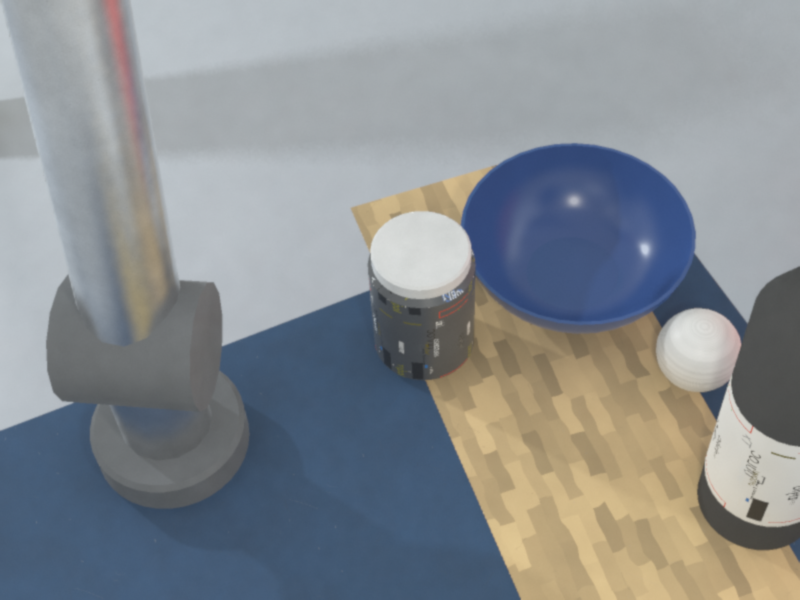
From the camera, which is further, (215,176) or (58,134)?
(215,176)

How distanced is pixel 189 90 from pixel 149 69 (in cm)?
9.4

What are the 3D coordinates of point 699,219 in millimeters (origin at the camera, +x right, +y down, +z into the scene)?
(469, -126, 2013)

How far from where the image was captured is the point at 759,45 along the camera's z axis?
7.342 ft

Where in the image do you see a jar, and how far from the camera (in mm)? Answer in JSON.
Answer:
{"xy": [422, 295], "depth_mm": 966}

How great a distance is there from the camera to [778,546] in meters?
0.958

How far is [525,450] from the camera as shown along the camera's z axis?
3.345 ft

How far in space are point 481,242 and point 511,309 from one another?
0.094m

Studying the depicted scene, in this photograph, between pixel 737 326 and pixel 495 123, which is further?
pixel 495 123

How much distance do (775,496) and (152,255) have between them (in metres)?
0.457

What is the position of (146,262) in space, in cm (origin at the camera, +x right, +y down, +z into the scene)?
(-16.5, -2.4, 83.7)

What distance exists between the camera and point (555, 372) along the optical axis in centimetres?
106.2

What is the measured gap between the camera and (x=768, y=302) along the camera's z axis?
79.4cm

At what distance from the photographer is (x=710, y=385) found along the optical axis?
1.010 meters

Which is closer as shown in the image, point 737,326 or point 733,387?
point 733,387

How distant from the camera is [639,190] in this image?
1.121 metres

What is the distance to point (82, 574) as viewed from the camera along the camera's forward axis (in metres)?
0.972

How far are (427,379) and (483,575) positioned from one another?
17.4cm
